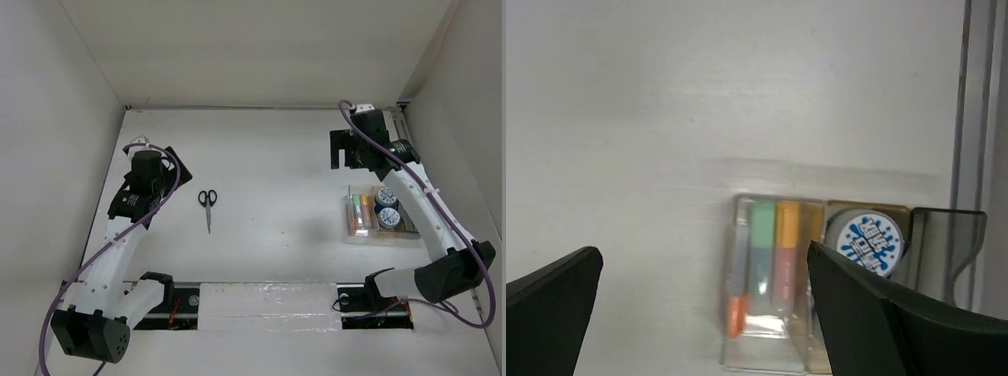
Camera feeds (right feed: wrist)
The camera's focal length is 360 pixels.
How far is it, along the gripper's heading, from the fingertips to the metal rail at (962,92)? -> 10.3 in.
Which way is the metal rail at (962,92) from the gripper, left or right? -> Right.
